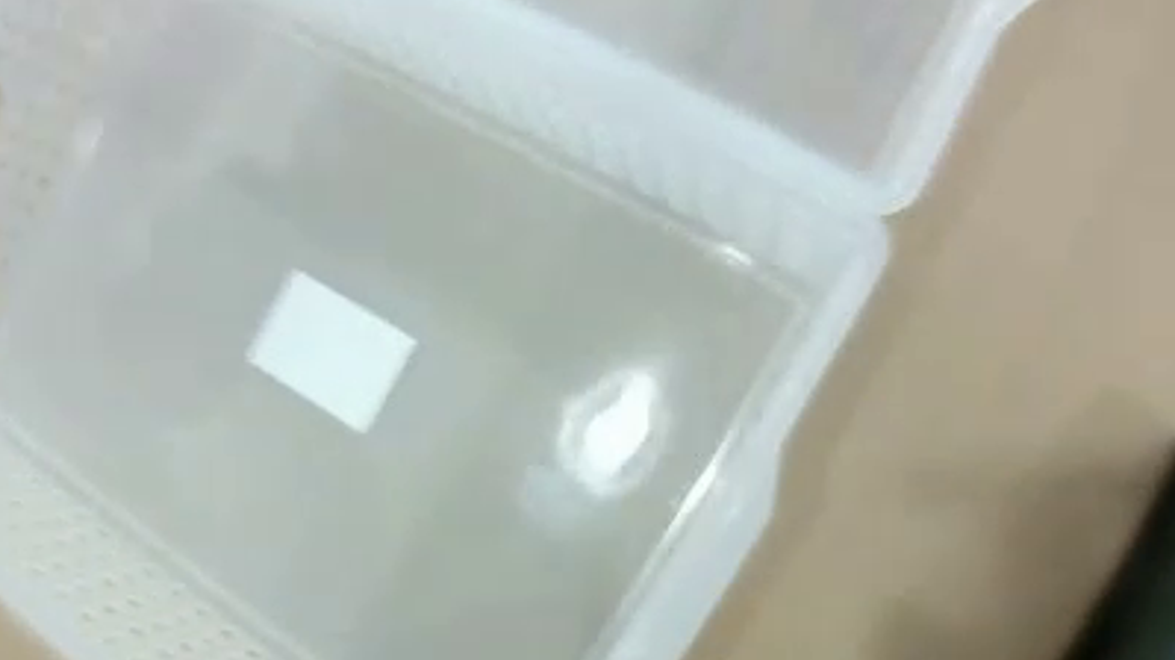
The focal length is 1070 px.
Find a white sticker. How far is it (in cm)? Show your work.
Location: (337, 355)
Edges: (303, 397), (356, 305)
Span in the image = √((356 - 303)² + (397 - 305)²) = 106 px
Physical span ≈ 3.5 cm
Distance from the camera = focal length × physical span / span in the image = 1070 × 3.5 / 106 = 35.3 cm
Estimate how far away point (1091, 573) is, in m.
0.268
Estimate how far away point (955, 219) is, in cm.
28.6
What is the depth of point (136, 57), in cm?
37.8
